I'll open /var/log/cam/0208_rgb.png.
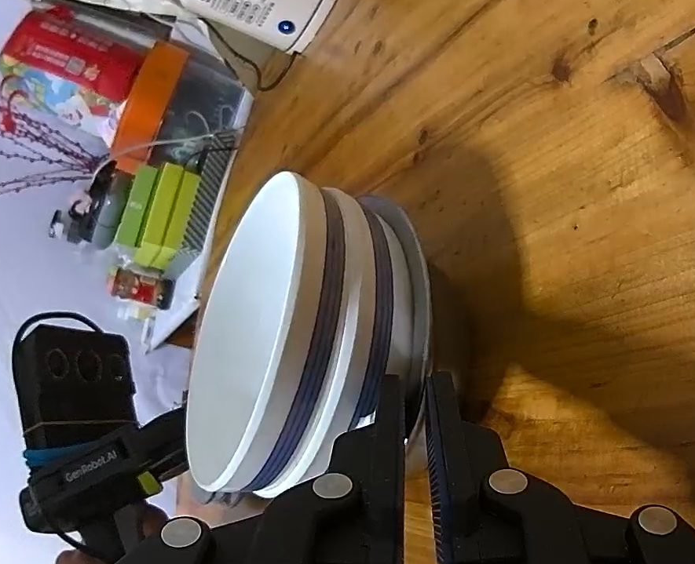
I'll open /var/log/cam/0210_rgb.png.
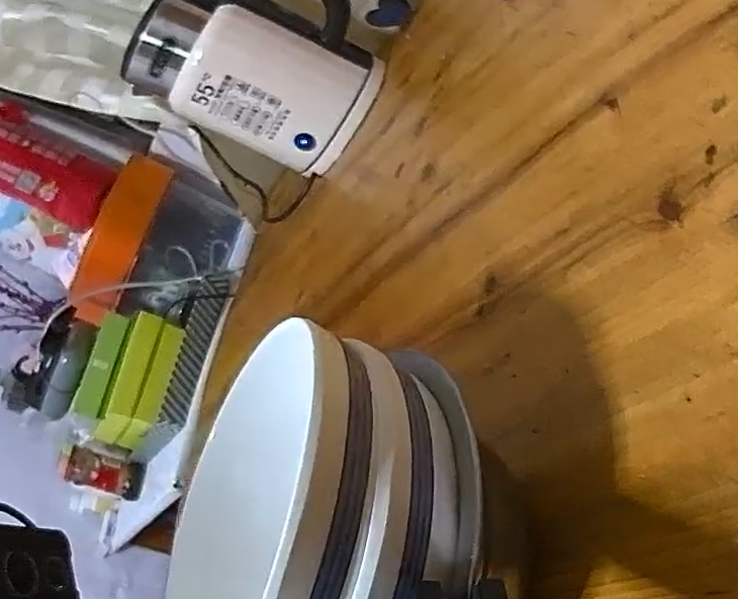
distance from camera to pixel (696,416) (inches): 5
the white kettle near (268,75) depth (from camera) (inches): 22
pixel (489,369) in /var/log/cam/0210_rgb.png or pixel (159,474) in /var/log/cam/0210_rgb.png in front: pixel (489,369) in /var/log/cam/0210_rgb.png
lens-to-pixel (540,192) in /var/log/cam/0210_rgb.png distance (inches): 10
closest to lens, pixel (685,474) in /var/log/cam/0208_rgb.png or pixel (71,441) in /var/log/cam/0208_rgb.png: pixel (685,474) in /var/log/cam/0208_rgb.png
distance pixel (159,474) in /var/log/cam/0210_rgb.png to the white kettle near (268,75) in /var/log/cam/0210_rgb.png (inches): 23
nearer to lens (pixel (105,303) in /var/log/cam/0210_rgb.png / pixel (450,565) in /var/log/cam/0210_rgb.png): pixel (450,565) in /var/log/cam/0210_rgb.png
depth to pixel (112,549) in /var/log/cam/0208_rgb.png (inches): 9
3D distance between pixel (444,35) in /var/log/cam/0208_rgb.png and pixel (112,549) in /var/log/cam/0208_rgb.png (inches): 14
